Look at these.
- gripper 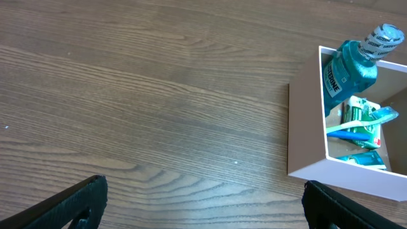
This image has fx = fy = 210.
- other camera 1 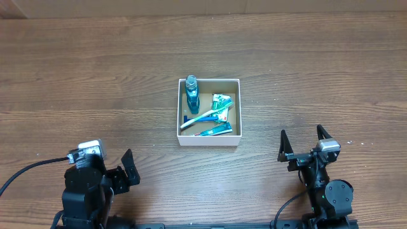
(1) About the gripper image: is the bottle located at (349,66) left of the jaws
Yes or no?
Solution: no
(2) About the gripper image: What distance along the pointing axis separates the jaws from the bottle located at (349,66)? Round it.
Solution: Around 8 inches to go.
